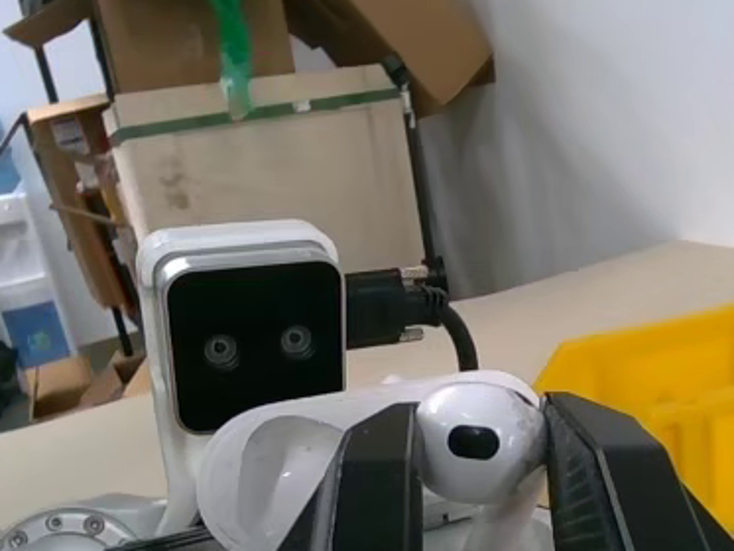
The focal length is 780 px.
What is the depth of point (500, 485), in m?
0.096
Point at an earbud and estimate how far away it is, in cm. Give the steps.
Pixel: (481, 433)
Opposite edges: (481, 382), (481, 502)
Size in the image = 502 − 382 = 120 px
Actual size ≈ 1.5 cm
Distance = focal length × actual size / size in the image = 780 × 1.5 / 120 = 9.8 cm
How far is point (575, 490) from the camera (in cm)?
8.1
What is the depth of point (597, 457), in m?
0.078
